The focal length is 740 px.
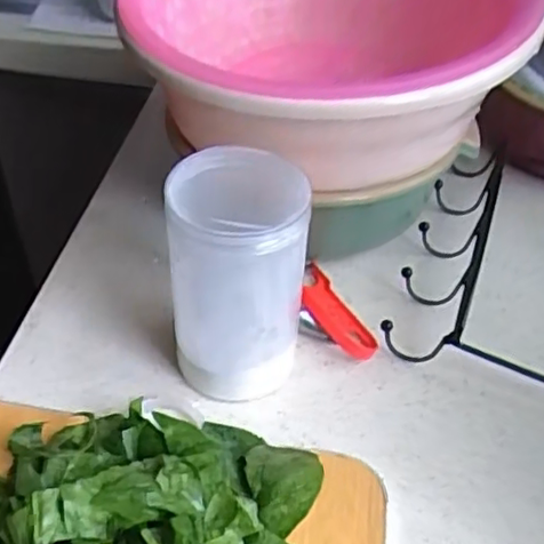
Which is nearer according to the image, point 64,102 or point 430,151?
point 430,151

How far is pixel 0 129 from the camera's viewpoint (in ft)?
3.323

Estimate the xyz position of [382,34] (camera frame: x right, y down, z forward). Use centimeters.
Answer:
(9.9, -21.4, 68.3)

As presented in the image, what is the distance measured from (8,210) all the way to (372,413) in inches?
32.51

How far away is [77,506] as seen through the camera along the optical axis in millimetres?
369

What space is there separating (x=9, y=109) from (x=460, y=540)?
803 millimetres

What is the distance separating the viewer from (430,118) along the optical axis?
485 millimetres

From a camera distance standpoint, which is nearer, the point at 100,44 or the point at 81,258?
the point at 81,258

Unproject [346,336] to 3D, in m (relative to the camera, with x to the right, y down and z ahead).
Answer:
(0.054, 0.047, 0.542)

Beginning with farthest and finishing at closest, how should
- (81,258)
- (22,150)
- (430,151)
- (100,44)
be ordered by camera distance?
(22,150), (100,44), (81,258), (430,151)

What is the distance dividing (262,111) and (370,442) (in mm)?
225

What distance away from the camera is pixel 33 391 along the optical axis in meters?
0.497

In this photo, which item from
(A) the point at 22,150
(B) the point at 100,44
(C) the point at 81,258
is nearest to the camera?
(C) the point at 81,258

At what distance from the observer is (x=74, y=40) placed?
2.866 ft

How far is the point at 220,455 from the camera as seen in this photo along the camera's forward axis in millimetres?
432

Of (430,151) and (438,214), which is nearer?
(430,151)

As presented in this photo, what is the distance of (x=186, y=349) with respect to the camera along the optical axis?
486mm

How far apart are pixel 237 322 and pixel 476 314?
189 mm

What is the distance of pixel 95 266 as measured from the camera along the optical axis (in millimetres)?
597

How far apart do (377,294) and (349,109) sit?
17.9 centimetres

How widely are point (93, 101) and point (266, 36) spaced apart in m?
0.362

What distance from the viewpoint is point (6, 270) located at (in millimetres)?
1283

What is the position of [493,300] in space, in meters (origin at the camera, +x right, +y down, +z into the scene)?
(0.164, 0.021, 0.562)
